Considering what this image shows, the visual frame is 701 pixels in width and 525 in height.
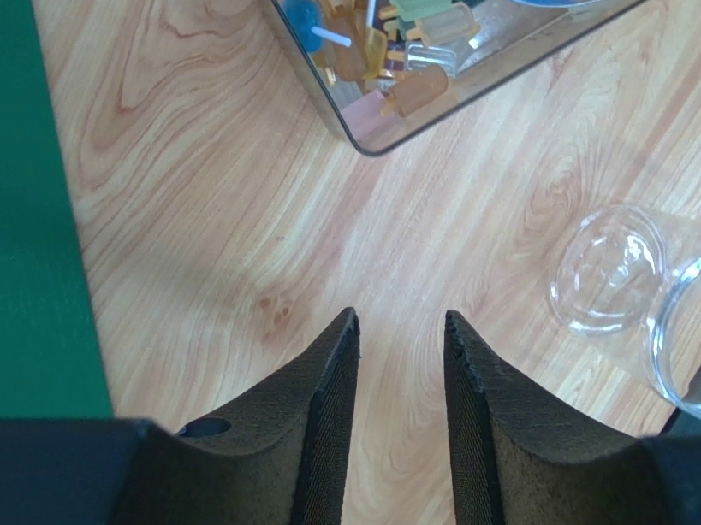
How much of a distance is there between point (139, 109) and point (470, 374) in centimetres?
21.2

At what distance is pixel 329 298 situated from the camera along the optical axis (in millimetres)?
293

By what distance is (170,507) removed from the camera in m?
0.039

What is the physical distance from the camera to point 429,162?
11.13 inches

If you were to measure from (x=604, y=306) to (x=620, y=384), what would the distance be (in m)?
0.060

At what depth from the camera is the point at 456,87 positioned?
0.253m

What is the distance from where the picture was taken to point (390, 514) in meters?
0.337

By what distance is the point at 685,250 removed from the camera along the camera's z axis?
25.9 cm

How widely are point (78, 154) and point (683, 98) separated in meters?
0.315

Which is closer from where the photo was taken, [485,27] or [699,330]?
[485,27]

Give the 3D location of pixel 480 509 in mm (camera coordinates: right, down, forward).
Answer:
(18, 34, 75)

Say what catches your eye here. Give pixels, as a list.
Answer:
- clear box [363,134]

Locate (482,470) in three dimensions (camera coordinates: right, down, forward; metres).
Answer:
(0.018, 0.028, 0.074)

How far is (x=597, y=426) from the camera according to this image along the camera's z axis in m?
0.075

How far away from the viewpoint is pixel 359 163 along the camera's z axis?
277mm

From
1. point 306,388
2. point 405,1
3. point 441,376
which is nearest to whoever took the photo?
point 306,388

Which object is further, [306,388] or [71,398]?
[71,398]

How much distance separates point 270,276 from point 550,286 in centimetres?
15.9
